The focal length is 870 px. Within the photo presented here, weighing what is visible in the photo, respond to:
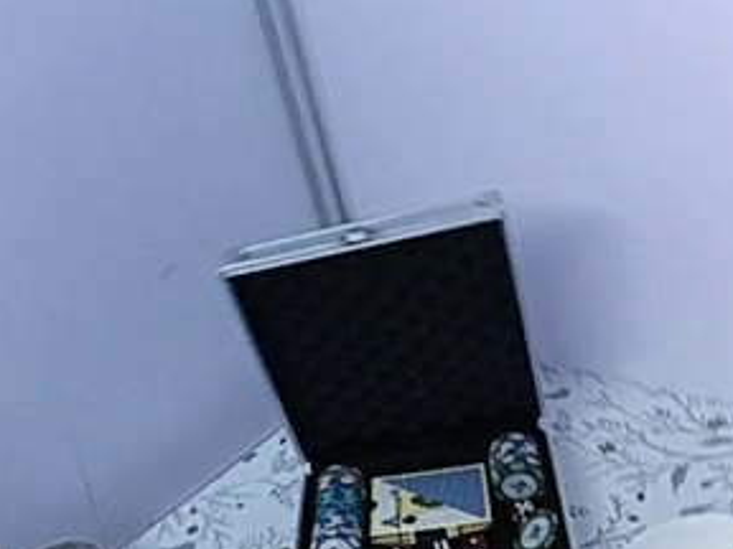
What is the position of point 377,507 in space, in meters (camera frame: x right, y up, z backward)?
(0.009, -0.181, -0.659)

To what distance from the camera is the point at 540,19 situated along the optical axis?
62.8 centimetres

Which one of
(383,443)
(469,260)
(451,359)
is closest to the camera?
(469,260)

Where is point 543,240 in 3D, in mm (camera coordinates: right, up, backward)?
(153, 28, -743)

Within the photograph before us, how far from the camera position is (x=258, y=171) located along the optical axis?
842mm

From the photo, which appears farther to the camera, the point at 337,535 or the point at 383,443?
the point at 383,443

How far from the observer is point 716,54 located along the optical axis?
54.7cm

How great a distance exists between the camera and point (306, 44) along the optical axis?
0.820 m

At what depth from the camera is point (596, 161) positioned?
663 millimetres

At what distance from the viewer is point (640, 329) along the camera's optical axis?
0.719 meters

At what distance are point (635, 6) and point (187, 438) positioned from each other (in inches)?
22.44

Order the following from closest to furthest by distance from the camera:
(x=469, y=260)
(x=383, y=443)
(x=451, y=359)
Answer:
1. (x=469, y=260)
2. (x=451, y=359)
3. (x=383, y=443)

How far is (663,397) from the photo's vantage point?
28.58 inches

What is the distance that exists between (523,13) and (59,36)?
1.236ft

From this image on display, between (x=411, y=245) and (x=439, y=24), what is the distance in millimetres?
217

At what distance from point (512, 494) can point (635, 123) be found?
294mm

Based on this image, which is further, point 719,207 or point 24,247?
point 24,247

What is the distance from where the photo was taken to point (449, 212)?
0.593m

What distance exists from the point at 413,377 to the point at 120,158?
0.313 metres

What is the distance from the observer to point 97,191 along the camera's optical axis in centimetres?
72.3

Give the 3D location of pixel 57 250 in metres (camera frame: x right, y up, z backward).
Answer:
(-0.261, 0.016, -0.705)

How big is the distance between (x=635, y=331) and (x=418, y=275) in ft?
0.756

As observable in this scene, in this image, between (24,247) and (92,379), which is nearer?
(24,247)
